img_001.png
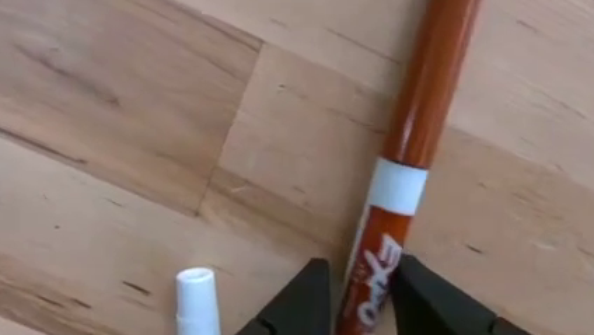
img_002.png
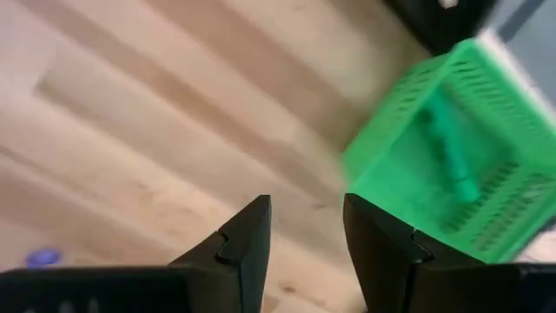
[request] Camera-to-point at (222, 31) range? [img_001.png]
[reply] Estimated at 7.9 centimeters.
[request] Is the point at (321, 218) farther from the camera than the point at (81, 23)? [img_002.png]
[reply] Yep
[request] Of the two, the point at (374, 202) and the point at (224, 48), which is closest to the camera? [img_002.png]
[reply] The point at (224, 48), it seems.
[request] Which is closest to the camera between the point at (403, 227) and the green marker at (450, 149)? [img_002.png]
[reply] The point at (403, 227), I think.
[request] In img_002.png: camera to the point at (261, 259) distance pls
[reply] About 8.4 centimeters from the camera.
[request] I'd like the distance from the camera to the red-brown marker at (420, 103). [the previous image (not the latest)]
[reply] 7.9 centimeters.
